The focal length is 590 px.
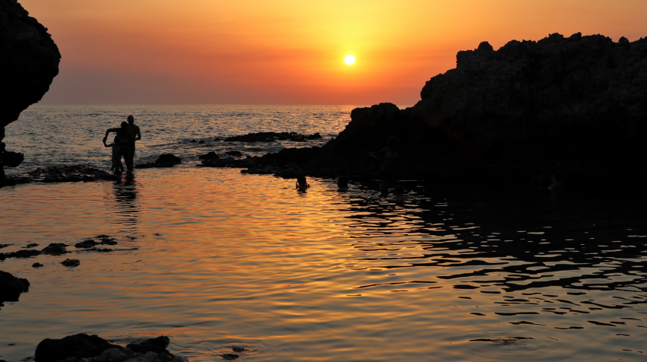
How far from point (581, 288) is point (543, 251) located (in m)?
2.79

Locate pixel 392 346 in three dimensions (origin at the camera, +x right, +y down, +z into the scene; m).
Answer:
(0.76, 1.81, 6.42)

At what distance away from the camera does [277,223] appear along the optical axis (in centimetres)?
1492

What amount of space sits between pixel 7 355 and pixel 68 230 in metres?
7.90

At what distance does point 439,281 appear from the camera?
9.31m

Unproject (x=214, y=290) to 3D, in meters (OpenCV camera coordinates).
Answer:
(-1.62, 1.61, 8.67)

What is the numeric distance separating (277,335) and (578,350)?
332 centimetres

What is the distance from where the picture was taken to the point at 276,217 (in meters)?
15.9

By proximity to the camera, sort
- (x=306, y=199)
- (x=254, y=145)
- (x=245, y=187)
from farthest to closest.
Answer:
(x=254, y=145) > (x=245, y=187) > (x=306, y=199)

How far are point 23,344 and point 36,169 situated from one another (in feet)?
82.1

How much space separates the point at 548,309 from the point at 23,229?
11623mm

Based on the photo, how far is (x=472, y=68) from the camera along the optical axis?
97.2ft

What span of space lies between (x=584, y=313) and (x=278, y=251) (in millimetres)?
5737

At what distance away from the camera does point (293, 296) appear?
8376mm

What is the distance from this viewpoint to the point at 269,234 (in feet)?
43.6

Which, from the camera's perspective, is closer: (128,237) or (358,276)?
(358,276)

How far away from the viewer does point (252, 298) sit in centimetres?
824

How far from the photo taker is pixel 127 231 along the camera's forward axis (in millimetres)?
13513

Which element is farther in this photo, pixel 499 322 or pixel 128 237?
pixel 128 237

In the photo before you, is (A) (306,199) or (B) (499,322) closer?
(B) (499,322)

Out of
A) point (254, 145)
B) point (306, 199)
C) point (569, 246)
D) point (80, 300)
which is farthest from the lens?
point (254, 145)

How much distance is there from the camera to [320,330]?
6929mm

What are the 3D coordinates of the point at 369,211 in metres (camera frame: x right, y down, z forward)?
(1.34, 0.90, 17.18)
